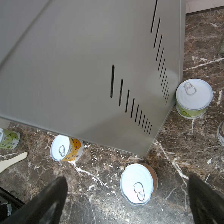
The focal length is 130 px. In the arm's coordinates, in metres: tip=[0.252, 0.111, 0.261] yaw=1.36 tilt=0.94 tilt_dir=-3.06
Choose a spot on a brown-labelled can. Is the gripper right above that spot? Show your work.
Brown-labelled can: pixel (138, 183)
Going straight down, the gripper lands at: (163, 173)
Gap right in the image ≈ -0.047 m
Gap up in the image ≈ -0.016 m
Image right, in the arm's axes = (cos(yaw), sin(yaw)) = (cos(1.36), sin(1.36)) = (0.209, 0.978)
Image up, in the arm's axes = (-sin(yaw), cos(yaw)) = (-0.978, 0.209)
Move = gap right × image right + gap up × image up = -0.047 × (0.209, 0.978) + (-0.016) × (-0.978, 0.209) = (0.006, -0.049) m
Target = tip + move = (0.252, 0.111) + (0.006, -0.049) = (0.258, 0.062) m
Length of the move = √(0.006² + (-0.049)²) = 0.049 m
Lined up (within 0.02 m)? 0.049 ≥ 0.02, so no
